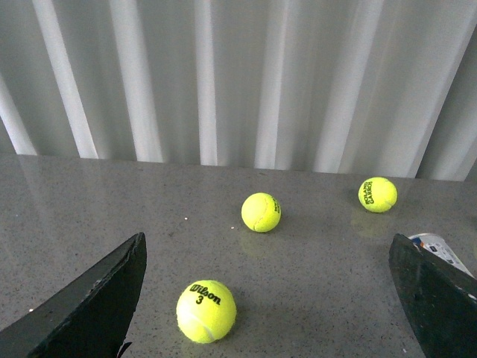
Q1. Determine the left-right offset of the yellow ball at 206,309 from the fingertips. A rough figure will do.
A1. 4 centimeters left

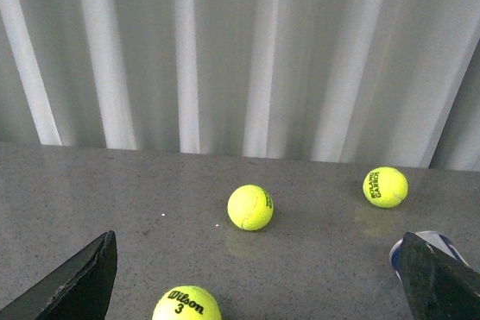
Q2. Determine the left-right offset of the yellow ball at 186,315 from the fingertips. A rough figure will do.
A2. 4 centimeters left

